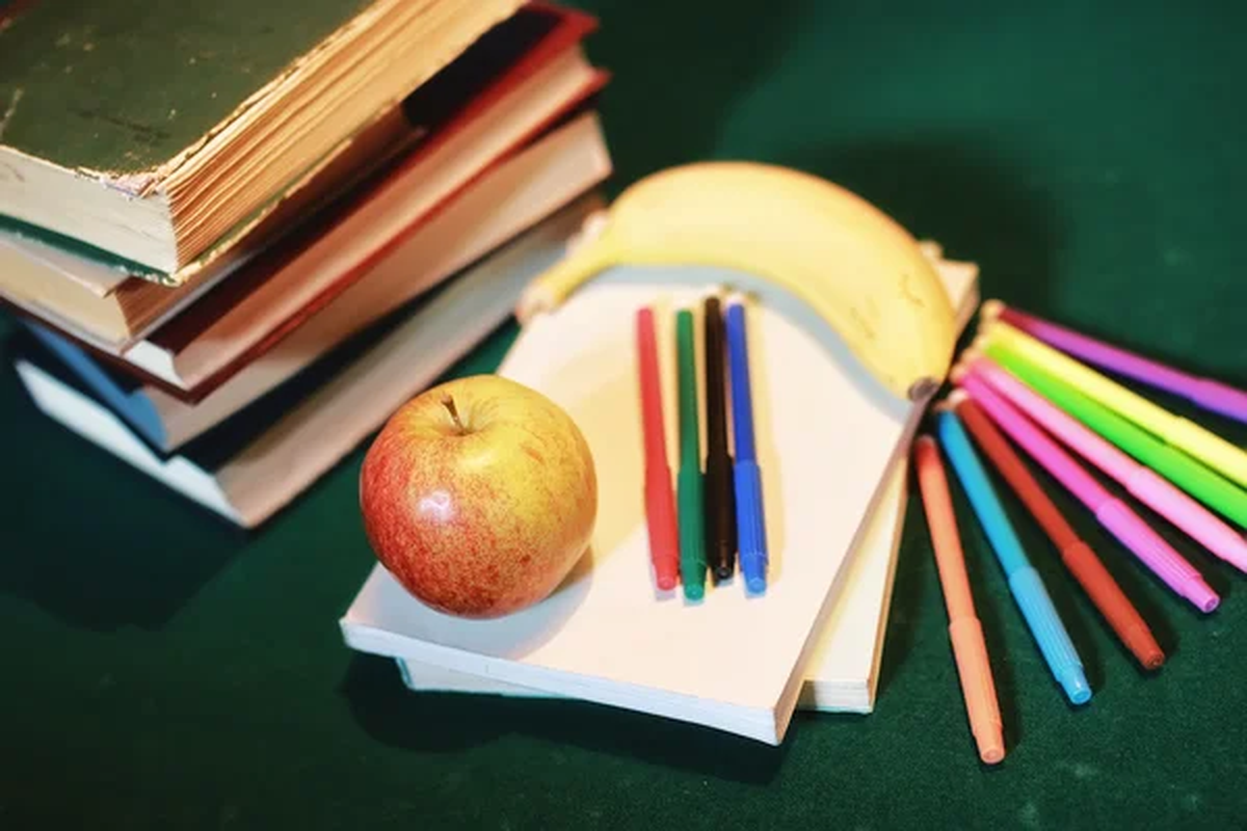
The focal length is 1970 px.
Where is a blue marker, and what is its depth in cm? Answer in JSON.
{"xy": [1015, 561], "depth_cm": 70.6}
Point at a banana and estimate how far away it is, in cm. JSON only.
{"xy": [778, 254], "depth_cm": 78.9}
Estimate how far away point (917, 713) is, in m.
0.68
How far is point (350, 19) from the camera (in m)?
0.72
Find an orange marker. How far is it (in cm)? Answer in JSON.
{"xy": [961, 607], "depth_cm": 69.6}
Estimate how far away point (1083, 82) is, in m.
0.93
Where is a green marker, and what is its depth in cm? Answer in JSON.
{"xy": [691, 466], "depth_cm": 72.5}
